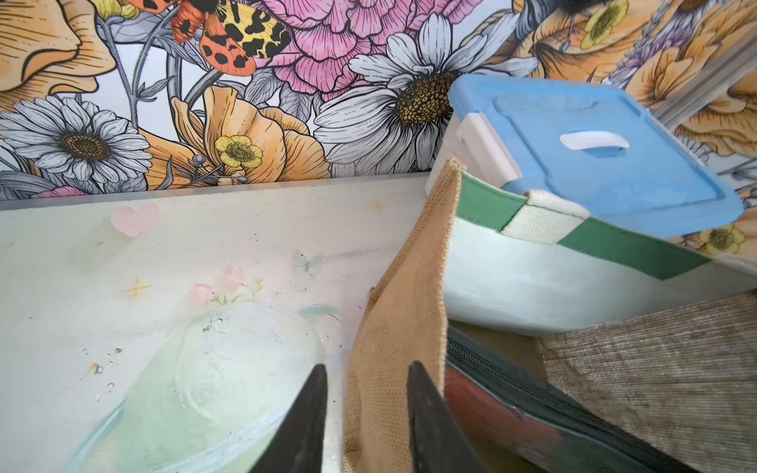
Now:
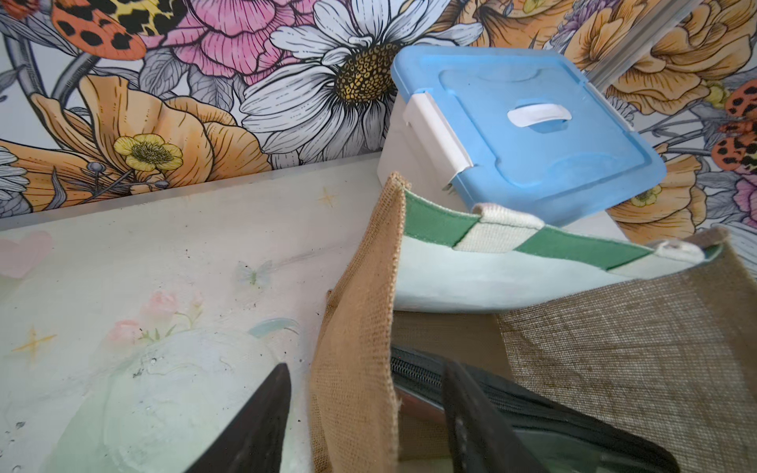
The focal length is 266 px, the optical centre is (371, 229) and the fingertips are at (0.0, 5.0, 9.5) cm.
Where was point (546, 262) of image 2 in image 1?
[593, 264]
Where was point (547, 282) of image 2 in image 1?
[596, 293]
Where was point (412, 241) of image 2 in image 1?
[462, 223]
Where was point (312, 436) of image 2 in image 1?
[346, 416]
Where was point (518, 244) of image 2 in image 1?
[564, 235]
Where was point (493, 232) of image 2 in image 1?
[539, 217]
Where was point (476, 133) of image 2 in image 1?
[527, 151]
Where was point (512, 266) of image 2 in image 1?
[557, 266]
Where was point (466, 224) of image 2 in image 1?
[514, 206]
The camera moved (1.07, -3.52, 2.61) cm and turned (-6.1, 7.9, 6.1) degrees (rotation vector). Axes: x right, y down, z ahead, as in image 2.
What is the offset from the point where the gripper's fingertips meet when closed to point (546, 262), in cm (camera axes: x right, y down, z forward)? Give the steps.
Same point in image 1: (593, 264)
Lens distortion: small
Corrected for the turn = (593, 264) rotated by (6.1, -7.9, -6.1) degrees = (537, 214)
Parallax in y = 214 - 262 = -48 px
Pixels from centre = 214 - 229 = -15 px
Depth = (focal length * move down - pixels from centre * move ahead) / parallax = (266 * (-3.52) - (-15) * 2.61) / (-48) = (-936.32 - (-39.15)) / (-48) = -897.17 / (-48) = 18.7 cm
Right of the camera ≈ 12.4 cm
Down from the camera ≈ 2.2 cm
From the fingertips = (right, down, depth) - fingertips = (12.4, 2.2, 18.7) - (0.0, 5.0, 9.5) = (12.4, -2.8, 9.2) cm
Is that point where the fingertips would close? no
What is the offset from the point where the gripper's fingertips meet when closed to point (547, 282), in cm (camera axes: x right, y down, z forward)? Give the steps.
Same point in image 1: (596, 293)
Lens distortion: small
Corrected for the turn = (596, 293) rotated by (6.1, -7.9, -6.1) degrees = (540, 239)
Parallax in y = 239 - 282 = -43 px
Pixels from centre = 239 - 229 = 10 px
Depth = (focal length * move down - pixels from centre * move ahead) / parallax = (266 * (-3.52) - 10 * 2.61) / (-43) = (-936.32 - 26.1) / (-43) = -962.42 / (-43) = 22.4 cm
Right of the camera ≈ 14.9 cm
Down from the camera ≈ 4.2 cm
From the fingertips = (right, down, depth) - fingertips = (14.9, 4.2, 22.4) - (0.0, 5.0, 9.5) = (14.9, -0.8, 12.9) cm
Is that point where the fingertips would close? no
